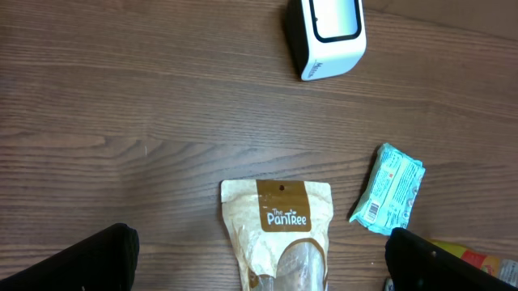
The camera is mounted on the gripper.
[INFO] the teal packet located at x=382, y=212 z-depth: 36 centimetres
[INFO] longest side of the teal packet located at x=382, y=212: 12 centimetres
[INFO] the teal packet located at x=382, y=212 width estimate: 7 centimetres
